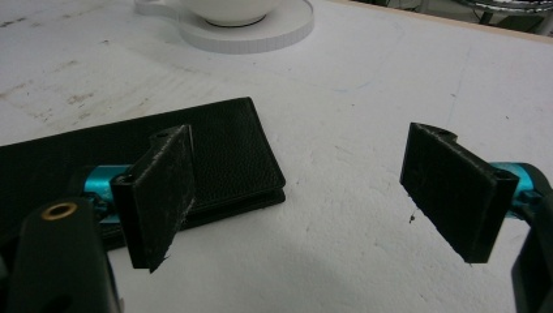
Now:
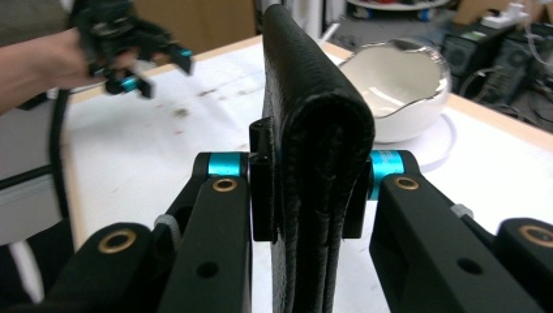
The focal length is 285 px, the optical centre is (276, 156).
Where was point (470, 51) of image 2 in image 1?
out of view
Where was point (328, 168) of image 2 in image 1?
moved
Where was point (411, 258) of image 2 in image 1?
on the gripper
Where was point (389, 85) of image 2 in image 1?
out of view
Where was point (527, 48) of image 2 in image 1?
out of view
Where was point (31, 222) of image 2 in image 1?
out of view
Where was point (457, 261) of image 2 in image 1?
on the gripper
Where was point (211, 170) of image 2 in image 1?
moved
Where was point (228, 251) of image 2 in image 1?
on the gripper
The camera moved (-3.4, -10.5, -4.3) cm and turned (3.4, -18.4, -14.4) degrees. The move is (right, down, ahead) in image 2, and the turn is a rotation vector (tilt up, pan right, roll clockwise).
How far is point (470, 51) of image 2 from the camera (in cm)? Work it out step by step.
Same point in image 1: out of view, so can't triangulate
Estimated depth ≈ 129.2 cm
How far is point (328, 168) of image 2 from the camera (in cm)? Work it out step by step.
Same point in image 1: it moved, so can't triangulate
Estimated depth ≈ 6.4 cm
